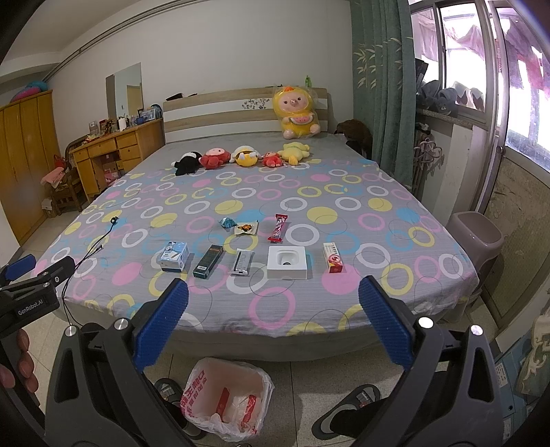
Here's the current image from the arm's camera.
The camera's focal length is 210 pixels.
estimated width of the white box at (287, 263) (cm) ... 9.5
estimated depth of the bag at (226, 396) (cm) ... 55.5
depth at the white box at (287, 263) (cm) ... 50.9
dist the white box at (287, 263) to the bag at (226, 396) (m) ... 0.575
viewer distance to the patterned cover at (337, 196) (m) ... 0.851
